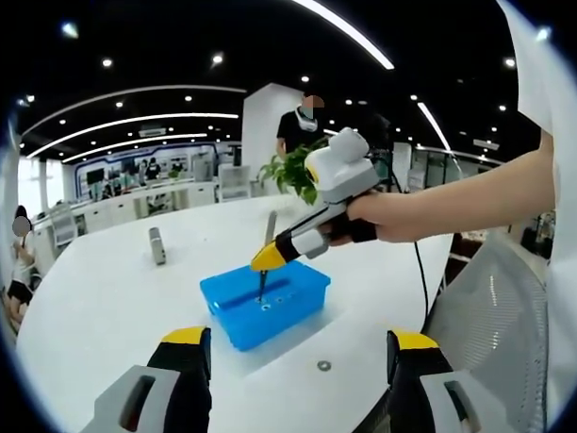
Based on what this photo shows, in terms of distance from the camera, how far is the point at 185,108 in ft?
12.979

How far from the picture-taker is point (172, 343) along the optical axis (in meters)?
0.073

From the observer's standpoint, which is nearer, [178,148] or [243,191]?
[243,191]

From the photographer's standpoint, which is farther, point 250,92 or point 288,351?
point 250,92

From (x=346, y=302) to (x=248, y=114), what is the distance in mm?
3999

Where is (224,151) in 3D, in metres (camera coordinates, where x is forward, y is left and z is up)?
(5.138, 1.772, 1.823)

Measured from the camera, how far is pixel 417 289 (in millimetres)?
316

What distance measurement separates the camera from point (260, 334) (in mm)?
213

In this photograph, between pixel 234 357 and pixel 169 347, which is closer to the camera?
pixel 169 347

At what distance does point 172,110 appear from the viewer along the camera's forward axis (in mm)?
3774

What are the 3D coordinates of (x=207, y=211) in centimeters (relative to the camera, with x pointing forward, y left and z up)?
(94.4, 40.5, 2.9)

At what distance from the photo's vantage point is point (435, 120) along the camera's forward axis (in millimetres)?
3167

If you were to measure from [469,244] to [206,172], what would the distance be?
353.4 centimetres

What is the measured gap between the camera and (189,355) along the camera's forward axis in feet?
0.220

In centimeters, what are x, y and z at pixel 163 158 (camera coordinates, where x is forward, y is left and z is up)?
(447.8, 339.3, 165.2)

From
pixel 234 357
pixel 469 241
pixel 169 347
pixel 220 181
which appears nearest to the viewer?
pixel 169 347

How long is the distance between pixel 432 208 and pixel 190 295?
0.389 m

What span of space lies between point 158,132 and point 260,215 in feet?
17.540

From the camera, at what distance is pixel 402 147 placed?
4644mm

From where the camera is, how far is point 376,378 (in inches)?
6.01

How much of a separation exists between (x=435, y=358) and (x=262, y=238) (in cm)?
56.7

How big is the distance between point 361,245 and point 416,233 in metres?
0.365

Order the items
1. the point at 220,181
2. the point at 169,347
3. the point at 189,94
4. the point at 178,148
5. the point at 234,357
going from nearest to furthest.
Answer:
the point at 169,347
the point at 234,357
the point at 220,181
the point at 189,94
the point at 178,148
